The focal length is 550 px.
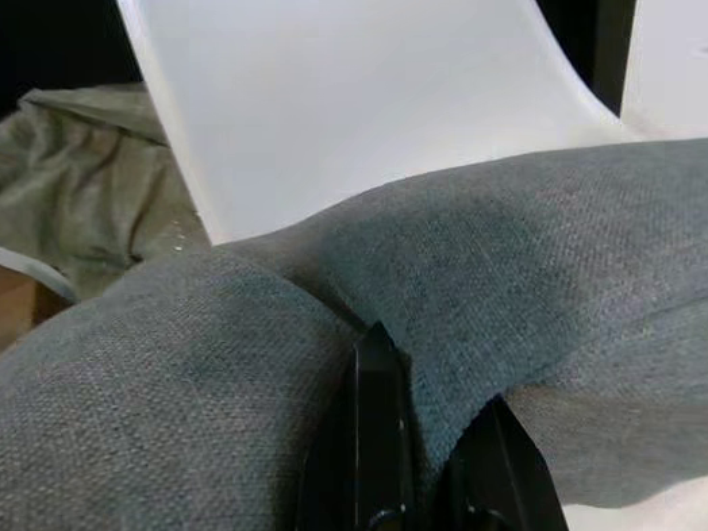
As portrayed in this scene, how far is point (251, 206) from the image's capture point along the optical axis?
463 mm

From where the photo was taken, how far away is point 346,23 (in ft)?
1.44

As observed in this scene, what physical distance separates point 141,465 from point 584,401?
0.07 m

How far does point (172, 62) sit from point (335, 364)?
37.1 centimetres

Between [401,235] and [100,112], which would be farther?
[100,112]

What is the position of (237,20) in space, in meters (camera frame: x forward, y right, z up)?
(0.415, -0.088, 0.184)

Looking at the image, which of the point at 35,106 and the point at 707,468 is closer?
the point at 707,468

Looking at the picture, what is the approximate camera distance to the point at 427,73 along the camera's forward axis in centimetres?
46.7

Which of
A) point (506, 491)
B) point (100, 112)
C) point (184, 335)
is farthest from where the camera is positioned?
point (100, 112)

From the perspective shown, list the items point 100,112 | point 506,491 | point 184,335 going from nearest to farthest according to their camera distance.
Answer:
point 506,491
point 184,335
point 100,112

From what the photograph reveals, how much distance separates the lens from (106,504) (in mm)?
69

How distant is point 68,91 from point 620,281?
52.8cm

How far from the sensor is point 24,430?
7.6 cm

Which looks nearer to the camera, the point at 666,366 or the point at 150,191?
the point at 666,366

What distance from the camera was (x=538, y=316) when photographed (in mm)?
78

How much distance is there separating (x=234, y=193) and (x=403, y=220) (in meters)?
0.37

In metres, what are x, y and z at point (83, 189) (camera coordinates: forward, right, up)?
(0.538, -0.264, 0.074)

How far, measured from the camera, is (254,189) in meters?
0.46

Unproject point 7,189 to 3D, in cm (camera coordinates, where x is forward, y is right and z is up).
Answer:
(52.7, -33.0, 7.2)

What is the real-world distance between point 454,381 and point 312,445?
0.82 inches

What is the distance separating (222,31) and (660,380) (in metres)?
0.41

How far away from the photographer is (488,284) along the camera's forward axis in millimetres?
82

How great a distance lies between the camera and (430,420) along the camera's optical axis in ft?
0.24
